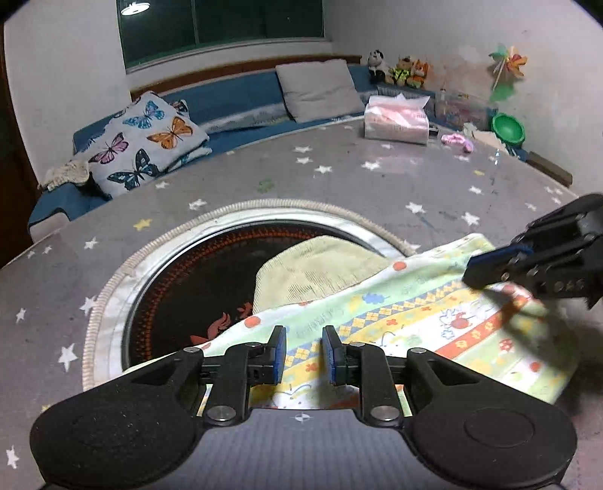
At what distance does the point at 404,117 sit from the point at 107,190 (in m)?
1.23

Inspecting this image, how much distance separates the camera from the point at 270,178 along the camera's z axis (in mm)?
363

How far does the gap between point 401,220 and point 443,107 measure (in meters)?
1.85

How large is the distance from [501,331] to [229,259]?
237mm

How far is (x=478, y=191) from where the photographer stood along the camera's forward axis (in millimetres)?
326

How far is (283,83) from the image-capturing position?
160.6cm

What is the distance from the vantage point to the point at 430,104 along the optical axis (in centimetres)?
163.7

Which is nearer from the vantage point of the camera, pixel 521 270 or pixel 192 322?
pixel 521 270

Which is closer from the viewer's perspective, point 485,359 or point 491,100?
point 485,359

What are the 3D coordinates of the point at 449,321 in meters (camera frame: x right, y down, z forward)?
(0.098, 0.038, 0.168)

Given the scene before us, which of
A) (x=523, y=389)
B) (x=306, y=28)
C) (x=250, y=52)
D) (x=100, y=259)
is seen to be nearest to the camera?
(x=523, y=389)

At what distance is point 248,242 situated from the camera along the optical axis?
0.894 feet

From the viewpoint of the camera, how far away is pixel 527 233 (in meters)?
0.17

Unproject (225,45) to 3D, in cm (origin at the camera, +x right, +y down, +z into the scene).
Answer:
(-66.6, -184.6, 175.4)

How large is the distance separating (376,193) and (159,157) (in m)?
1.20

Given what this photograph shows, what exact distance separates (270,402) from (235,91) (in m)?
1.84

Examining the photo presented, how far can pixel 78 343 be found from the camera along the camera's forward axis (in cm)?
18.0

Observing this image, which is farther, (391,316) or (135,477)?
(391,316)

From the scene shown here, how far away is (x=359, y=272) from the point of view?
0.21 metres

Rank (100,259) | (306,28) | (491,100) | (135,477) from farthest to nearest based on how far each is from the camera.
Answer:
(306,28) > (491,100) > (100,259) > (135,477)

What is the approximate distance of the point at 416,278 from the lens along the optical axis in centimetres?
19.7

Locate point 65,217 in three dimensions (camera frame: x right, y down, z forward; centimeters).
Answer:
(-89.1, -17.7, 74.8)

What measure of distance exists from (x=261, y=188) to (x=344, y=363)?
0.28 metres
